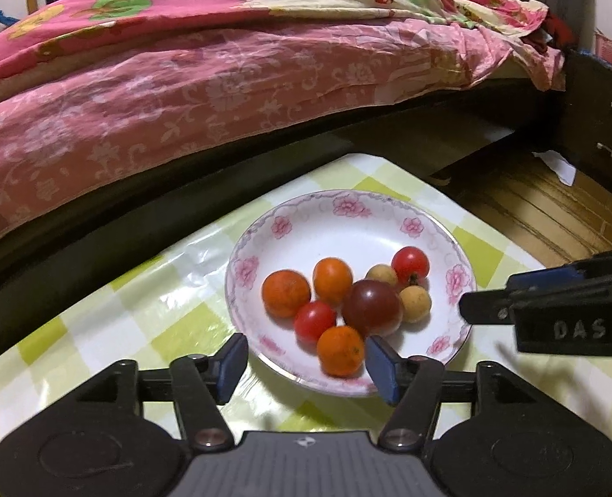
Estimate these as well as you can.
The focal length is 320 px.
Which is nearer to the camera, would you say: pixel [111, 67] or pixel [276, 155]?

pixel [111, 67]

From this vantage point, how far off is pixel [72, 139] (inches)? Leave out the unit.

7.7

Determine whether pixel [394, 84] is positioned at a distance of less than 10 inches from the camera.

no

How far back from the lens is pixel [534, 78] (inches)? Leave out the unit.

25.8

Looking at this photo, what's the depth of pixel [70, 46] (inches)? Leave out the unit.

7.1

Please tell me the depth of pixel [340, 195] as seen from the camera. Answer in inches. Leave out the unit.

11.3

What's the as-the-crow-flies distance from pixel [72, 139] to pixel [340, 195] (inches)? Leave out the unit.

9.3

